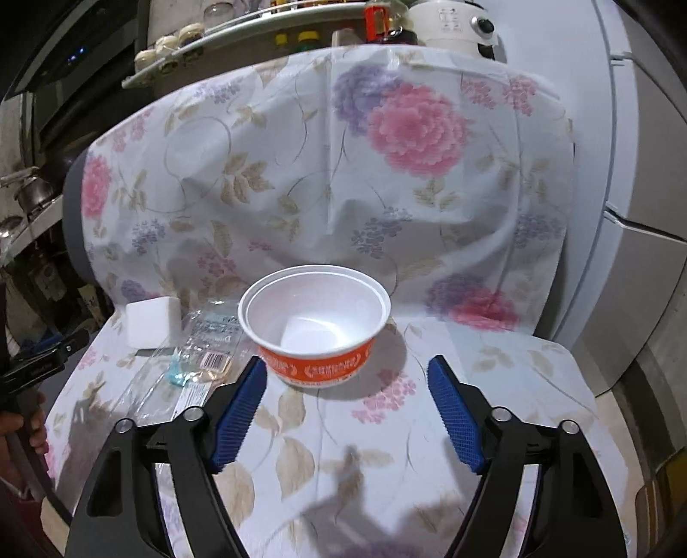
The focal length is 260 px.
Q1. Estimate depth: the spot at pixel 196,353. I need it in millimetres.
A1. Roughly 276mm

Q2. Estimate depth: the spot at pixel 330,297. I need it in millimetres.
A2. Roughly 308mm

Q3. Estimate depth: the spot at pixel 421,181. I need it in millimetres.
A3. Roughly 257mm

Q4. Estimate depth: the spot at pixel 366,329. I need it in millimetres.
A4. Roughly 274mm

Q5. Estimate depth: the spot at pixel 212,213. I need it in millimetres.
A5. Roughly 271mm

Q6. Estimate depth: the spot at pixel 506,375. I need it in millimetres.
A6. Roughly 240mm

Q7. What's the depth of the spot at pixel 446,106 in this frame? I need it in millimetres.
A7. Roughly 223mm

